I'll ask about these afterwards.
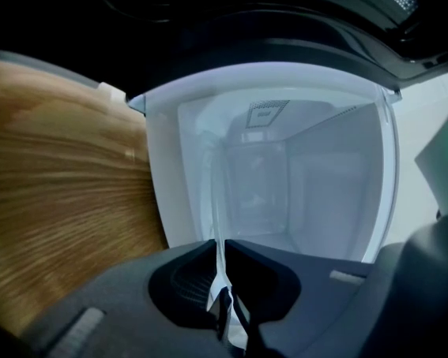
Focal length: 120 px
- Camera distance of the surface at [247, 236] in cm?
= 33.5
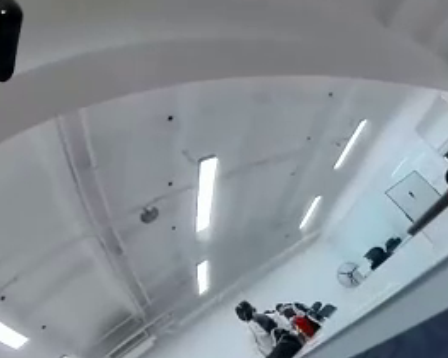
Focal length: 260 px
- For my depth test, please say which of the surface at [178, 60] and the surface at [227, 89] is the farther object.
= surface at [227, 89]
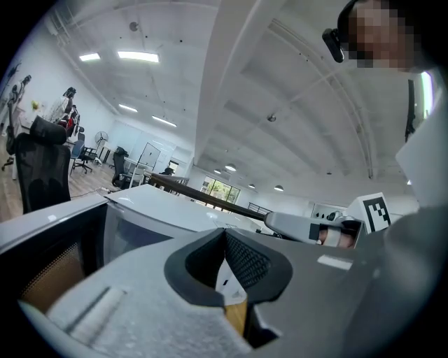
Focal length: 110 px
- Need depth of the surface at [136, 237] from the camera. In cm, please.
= 16.9
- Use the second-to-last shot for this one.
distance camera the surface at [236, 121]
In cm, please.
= 355.7
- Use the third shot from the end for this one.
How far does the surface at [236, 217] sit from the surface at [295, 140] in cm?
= 25.3
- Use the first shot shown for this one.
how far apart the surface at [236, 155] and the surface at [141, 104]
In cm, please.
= 26.7
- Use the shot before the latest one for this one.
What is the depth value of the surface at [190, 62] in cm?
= 129.8
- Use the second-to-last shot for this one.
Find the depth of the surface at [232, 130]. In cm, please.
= 362.1
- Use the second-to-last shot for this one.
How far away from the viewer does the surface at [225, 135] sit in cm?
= 361.6
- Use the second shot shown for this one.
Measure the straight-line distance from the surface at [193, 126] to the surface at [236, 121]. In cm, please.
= 55.0
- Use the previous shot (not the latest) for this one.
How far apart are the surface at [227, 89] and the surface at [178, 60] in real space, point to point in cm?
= 205.2
